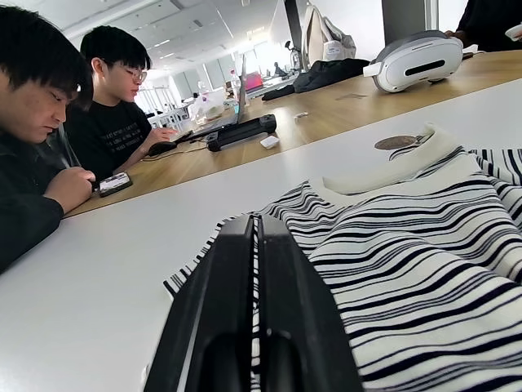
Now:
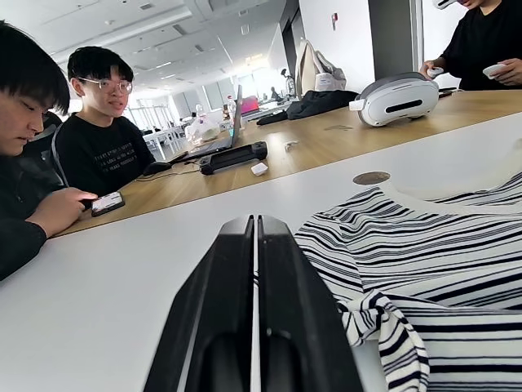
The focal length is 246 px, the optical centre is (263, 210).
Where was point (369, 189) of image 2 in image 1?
[395, 153]
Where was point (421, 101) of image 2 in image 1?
[443, 62]
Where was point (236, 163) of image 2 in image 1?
[244, 138]
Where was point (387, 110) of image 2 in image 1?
[407, 73]
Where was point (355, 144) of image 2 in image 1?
[371, 111]
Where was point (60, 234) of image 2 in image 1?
[73, 213]
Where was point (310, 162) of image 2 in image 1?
[323, 131]
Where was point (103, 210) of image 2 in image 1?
[111, 190]
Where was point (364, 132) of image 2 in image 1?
[381, 99]
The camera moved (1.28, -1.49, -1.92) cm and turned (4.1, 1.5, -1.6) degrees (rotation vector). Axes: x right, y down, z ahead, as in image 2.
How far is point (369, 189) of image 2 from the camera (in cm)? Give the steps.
Match in image 1: (395, 153)
Lens distortion: small
Without the rotation = (395, 153) rotated by (-4.1, -1.5, 1.6) degrees = (386, 175)
Parallax in x = 386 − 369 = 17 px
Pixels from centre = 386 − 263 = 123 px
Depth = (focal length × move right − pixels from centre × move ahead) ÷ parallax = (246 × 1.28 − 123 × (-1.92)) ÷ 17 = (314.88 − (-236.16)) ÷ 17 = 551.04 ÷ 17 = 32.4 cm
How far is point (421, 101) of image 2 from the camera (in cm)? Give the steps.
Match in image 1: (443, 62)
Lens distortion: small
Without the rotation = (443, 62) rotated by (-4.1, -1.5, 1.6) degrees = (430, 92)
Parallax in x = 430 − 421 = 9 px, too small to triangulate
Depth by eye ≈ 59.6 cm
